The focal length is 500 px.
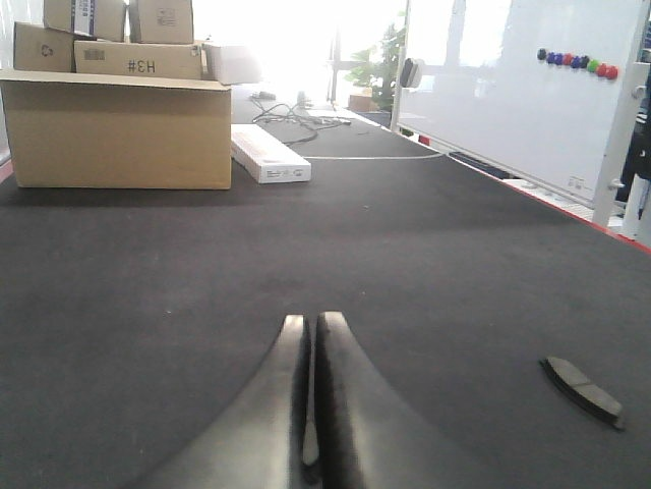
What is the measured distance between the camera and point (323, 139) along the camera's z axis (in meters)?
1.865

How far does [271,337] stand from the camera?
62.0cm

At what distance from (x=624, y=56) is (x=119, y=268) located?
3.579ft

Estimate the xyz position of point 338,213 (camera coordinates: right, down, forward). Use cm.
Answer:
(4.7, -1.8, 108.1)

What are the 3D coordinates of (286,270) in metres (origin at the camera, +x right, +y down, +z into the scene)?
(-0.047, 0.077, 0.798)

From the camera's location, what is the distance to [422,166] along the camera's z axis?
1536 millimetres

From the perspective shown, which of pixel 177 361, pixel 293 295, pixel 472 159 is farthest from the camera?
pixel 472 159

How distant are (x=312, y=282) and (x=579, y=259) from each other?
1.660ft

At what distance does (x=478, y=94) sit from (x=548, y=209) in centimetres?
54.6

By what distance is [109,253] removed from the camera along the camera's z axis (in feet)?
2.678

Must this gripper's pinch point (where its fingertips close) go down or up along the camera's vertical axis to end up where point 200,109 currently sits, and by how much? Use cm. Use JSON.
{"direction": "up", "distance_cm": 27.4}

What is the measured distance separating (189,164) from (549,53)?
943 millimetres

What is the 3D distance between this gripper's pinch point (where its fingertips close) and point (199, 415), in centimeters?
41.7

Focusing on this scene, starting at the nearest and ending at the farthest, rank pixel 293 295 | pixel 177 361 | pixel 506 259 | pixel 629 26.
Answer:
pixel 177 361 → pixel 293 295 → pixel 506 259 → pixel 629 26

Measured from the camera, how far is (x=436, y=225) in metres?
1.043

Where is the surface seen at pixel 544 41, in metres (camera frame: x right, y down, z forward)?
(0.591, -0.467, 1.316)

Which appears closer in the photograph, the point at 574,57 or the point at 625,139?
the point at 625,139

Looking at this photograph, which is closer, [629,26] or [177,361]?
[177,361]

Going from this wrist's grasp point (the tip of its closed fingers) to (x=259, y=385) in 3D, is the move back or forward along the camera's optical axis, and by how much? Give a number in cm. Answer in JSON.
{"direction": "back", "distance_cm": 3.5}

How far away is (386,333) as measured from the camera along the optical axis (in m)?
0.643

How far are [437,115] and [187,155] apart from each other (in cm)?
104.7

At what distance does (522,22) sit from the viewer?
139.9cm

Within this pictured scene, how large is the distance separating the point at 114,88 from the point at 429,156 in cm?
100.5

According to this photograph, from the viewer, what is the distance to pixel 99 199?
106.0 centimetres

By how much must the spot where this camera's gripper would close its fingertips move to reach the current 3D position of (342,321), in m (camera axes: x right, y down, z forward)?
(0.005, -0.009, -0.014)

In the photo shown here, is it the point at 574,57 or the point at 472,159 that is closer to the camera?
the point at 574,57

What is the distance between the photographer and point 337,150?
1.681 m
